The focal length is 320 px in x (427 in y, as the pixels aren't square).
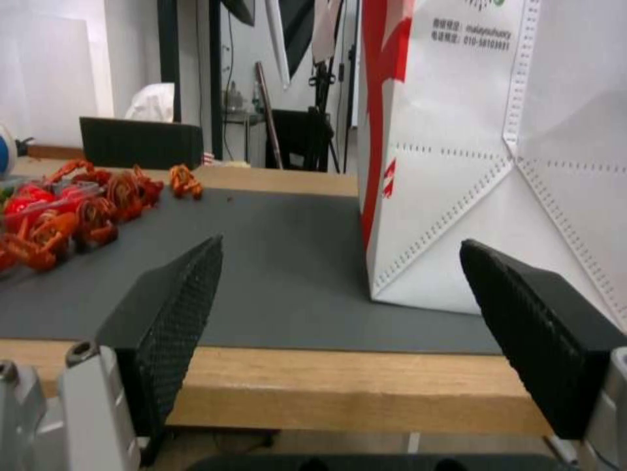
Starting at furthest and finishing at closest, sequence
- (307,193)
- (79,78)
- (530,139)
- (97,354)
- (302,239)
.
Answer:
(79,78)
(307,193)
(302,239)
(530,139)
(97,354)

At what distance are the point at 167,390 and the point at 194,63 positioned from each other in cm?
122.3

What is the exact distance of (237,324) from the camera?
228 millimetres

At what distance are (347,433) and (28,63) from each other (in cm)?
94.7

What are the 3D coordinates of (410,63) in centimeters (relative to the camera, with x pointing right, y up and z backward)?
(6.8, 9.2, -22.7)

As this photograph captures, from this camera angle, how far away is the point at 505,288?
0.10m

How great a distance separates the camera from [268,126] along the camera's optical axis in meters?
2.61

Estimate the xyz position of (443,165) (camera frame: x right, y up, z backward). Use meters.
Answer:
(0.096, 0.038, -0.237)

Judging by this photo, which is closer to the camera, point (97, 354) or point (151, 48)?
point (97, 354)

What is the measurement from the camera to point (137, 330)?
0.08 m

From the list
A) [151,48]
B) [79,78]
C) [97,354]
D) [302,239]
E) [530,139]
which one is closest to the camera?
[97,354]

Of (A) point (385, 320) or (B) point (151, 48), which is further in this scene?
(B) point (151, 48)

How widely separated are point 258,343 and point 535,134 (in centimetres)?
22.7

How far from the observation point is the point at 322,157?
2.33m

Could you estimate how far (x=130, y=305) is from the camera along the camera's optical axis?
0.277ft

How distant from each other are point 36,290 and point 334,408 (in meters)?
0.25

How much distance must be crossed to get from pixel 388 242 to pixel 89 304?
0.767ft

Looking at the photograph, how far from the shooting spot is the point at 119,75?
80.3 cm

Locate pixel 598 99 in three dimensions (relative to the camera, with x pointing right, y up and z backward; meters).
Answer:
(0.196, 0.070, -0.219)

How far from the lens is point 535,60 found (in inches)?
8.69

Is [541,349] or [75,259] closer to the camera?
[541,349]

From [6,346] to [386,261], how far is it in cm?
25.9

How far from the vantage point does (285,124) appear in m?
2.76
